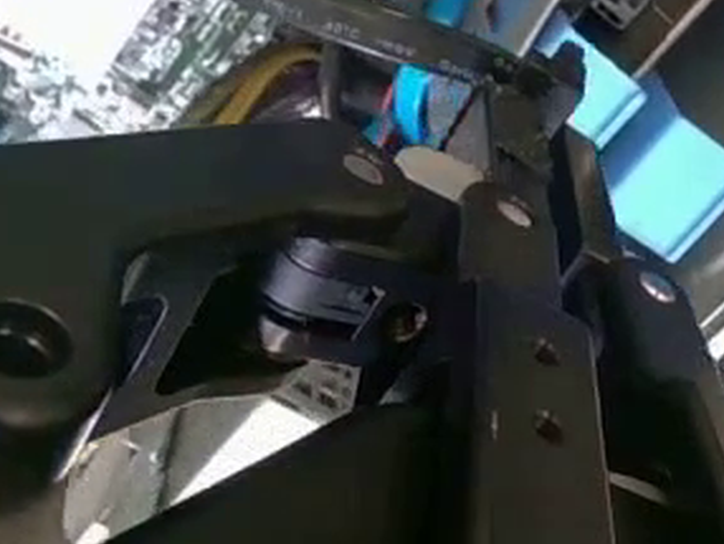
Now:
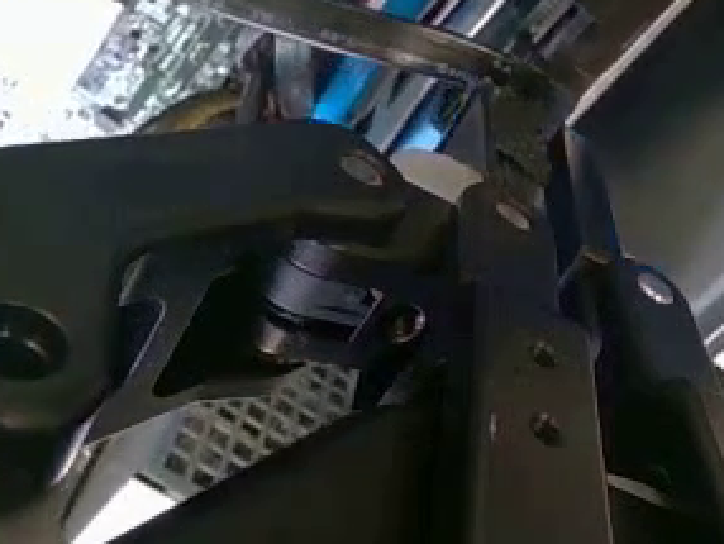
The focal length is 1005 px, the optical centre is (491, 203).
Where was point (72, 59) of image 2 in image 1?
[111, 33]
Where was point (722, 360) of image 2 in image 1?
out of view
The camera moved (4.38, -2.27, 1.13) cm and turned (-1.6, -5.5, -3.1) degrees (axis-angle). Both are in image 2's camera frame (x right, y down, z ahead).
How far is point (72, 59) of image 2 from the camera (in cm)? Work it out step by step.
In image 1: (111, 33)
Lens distortion: small
Without the rotation = (111, 33) rotated by (1.6, 5.5, 3.1) degrees = (226, -8)
Shift in x = 226 - 72 = 154 px
Pixels from centre = 226 - 491 = -265 px
Depth = (focal length * move right - pixels from centre * move ahead) / shift = (1005 * 4.38 - (-265) * 1.13) / 154 = (4401.9 - (-299.45)) / 154 = 4701.35 / 154 = 30.5 cm
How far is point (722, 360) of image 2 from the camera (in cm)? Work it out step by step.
In image 1: out of view, so can't triangulate
Estimated depth: about 17.7 cm
